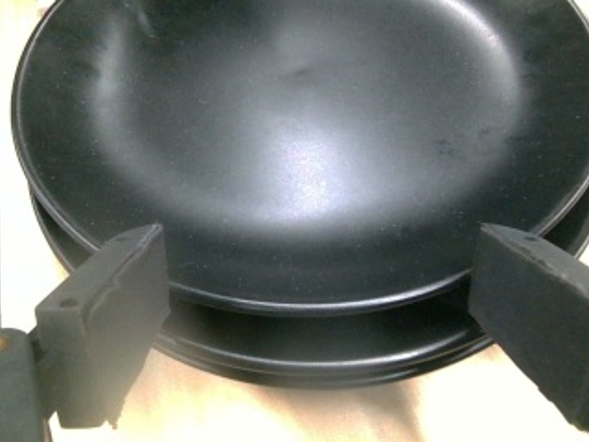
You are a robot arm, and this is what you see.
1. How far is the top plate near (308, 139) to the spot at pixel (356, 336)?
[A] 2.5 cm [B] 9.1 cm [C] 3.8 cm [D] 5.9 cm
[B]
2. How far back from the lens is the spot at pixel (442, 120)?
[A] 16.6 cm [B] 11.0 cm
[A]
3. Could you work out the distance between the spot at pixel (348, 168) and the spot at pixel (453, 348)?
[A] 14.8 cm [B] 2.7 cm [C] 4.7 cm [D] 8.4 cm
[D]
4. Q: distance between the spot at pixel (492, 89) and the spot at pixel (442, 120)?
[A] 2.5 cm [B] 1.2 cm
[A]
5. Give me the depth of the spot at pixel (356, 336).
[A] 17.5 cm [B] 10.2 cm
[B]
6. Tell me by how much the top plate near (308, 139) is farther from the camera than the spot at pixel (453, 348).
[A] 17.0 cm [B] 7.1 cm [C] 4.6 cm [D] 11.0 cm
[B]
